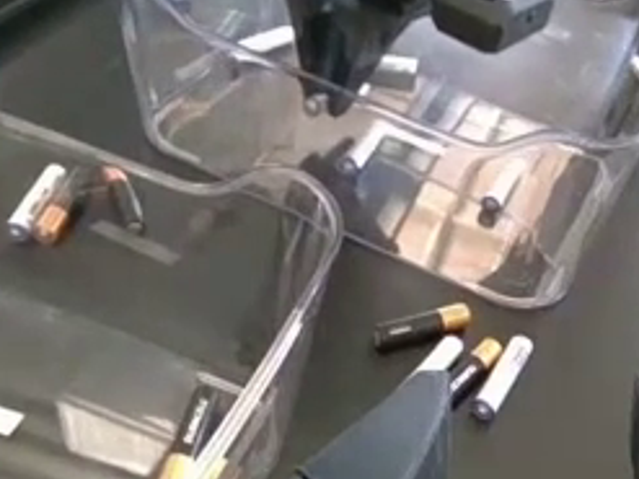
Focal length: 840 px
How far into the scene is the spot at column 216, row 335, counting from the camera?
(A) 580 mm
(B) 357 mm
(B) 357 mm
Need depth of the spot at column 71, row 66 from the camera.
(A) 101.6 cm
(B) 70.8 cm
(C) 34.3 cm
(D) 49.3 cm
(D) 49.3 cm
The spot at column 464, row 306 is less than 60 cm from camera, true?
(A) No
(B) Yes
(B) Yes
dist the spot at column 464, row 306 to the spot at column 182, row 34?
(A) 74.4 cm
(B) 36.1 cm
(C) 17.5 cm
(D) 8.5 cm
(C) 17.5 cm
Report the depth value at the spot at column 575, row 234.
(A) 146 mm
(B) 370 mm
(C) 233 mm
(B) 370 mm
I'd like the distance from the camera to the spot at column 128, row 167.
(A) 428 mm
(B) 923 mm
(A) 428 mm
